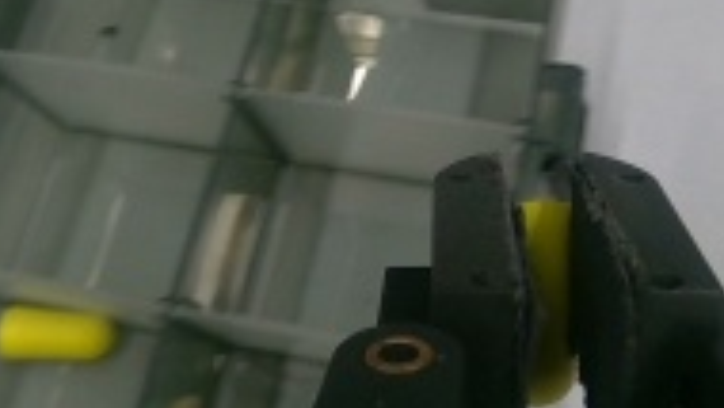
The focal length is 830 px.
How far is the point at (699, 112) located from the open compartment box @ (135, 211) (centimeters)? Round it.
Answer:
15
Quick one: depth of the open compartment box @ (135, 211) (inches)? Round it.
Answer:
9
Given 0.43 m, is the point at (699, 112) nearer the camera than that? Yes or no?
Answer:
yes
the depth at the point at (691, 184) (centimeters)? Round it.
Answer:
20
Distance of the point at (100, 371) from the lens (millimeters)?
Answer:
213
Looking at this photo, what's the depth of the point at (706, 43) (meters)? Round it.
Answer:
0.21
